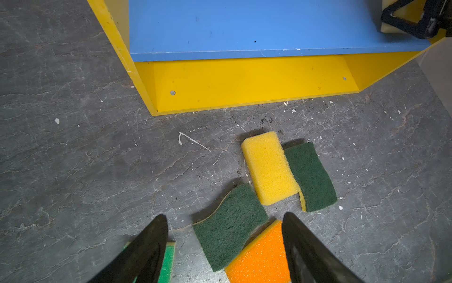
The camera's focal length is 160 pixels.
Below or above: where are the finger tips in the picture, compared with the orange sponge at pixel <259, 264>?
above
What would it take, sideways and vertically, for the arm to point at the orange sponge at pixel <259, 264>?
5.3cm right / 18.3cm down
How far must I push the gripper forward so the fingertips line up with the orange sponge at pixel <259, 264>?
6.9cm
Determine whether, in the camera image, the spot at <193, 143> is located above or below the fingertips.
above
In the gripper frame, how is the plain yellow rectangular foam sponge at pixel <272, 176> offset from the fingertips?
8.4cm right / 9.8cm down / 15.6cm forward
